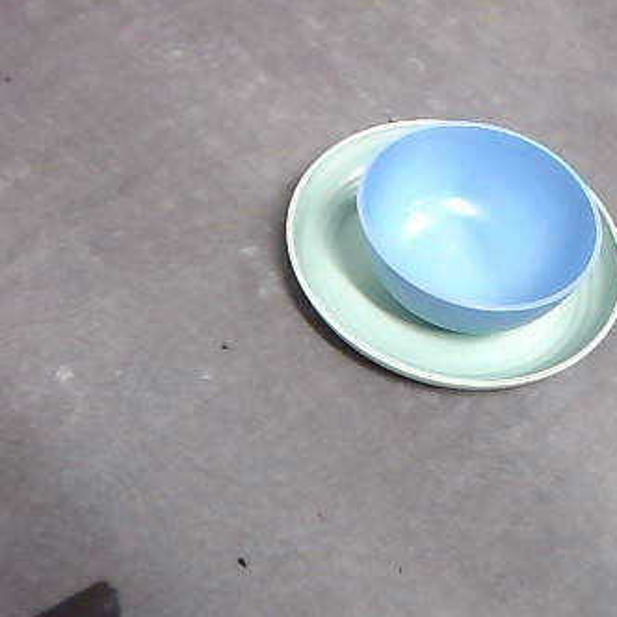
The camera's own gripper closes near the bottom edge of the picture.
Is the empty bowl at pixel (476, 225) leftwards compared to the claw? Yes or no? no
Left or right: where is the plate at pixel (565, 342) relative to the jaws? right
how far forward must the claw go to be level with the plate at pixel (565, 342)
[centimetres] approx. 37 cm
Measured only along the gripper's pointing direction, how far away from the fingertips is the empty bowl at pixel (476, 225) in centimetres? approx. 42 cm
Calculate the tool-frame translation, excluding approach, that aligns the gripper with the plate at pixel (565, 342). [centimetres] 8 cm right; 7 cm down
